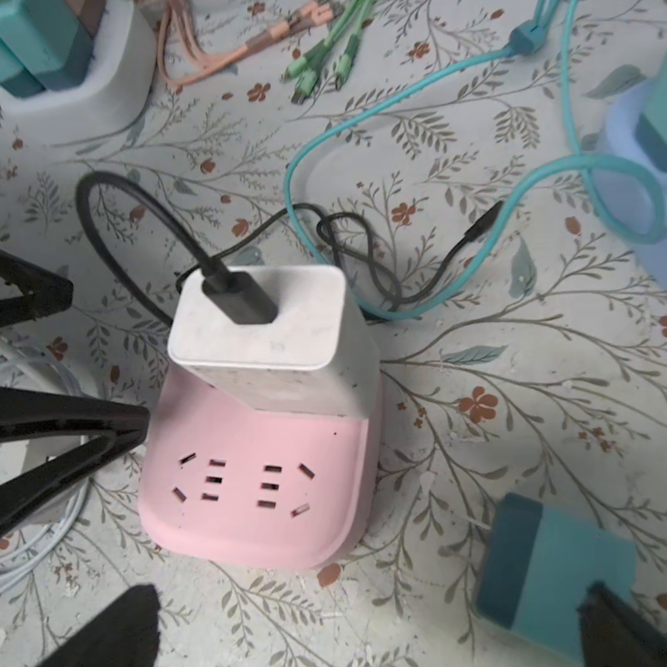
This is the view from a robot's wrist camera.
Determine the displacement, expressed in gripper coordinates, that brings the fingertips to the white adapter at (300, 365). In the end effector's own frame, reaching the white adapter at (300, 365) takes a move of 1.8 centimeters left, 3.3 centimeters up and 4.6 centimeters forward.
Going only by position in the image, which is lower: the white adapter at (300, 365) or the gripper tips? In the image, the gripper tips appear lower than the white adapter at (300, 365).
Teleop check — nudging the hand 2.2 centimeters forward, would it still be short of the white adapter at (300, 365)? yes
